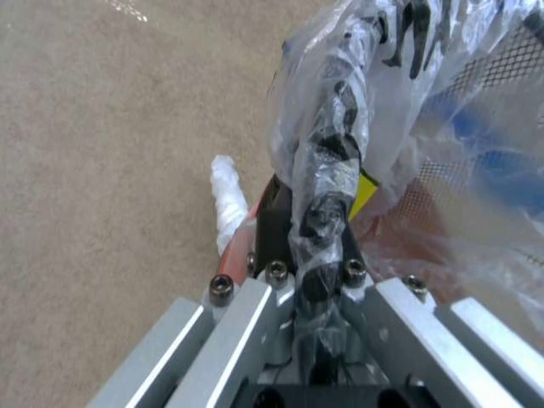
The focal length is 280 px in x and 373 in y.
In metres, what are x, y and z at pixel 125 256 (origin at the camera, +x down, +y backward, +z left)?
(0.060, -0.412, 0.220)

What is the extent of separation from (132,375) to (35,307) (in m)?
0.412

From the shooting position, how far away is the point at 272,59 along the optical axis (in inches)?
24.62

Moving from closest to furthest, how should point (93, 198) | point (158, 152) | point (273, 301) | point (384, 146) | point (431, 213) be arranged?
point (273, 301) < point (384, 146) < point (431, 213) < point (93, 198) < point (158, 152)

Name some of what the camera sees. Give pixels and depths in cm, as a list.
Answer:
- white tissue [229, 198]: 42.9 cm

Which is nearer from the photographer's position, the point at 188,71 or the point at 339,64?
the point at 339,64

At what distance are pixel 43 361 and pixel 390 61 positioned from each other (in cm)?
45.4

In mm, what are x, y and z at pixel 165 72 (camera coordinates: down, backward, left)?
(-188, -531, 207)

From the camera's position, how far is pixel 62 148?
1.418ft

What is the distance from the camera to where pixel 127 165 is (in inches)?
17.88

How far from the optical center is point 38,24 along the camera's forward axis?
1.587 ft

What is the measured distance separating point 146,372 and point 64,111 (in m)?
0.515

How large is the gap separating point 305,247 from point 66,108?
517 mm

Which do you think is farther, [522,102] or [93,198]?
[93,198]

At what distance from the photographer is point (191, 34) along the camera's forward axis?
0.578 meters

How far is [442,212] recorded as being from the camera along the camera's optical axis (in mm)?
185

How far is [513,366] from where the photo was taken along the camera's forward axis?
0.066m

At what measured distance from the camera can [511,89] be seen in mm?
147
